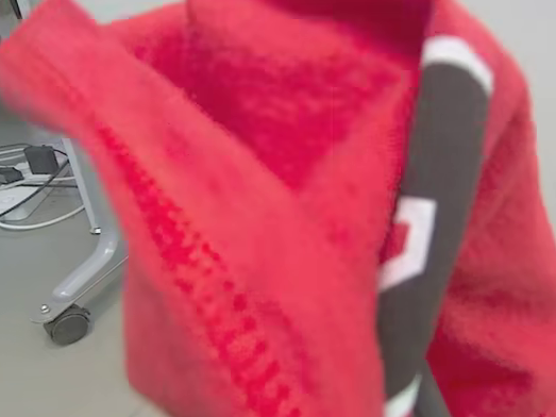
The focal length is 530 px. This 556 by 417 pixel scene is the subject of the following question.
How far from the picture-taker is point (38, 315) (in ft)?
2.710

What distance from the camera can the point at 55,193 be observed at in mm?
1289

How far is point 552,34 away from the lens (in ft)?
1.593

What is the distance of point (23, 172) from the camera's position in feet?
4.348

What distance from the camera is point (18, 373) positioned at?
809mm

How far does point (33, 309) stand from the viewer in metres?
0.938

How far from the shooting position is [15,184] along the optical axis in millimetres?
1291

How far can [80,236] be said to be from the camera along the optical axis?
1123 mm

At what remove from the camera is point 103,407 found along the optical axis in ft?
2.413
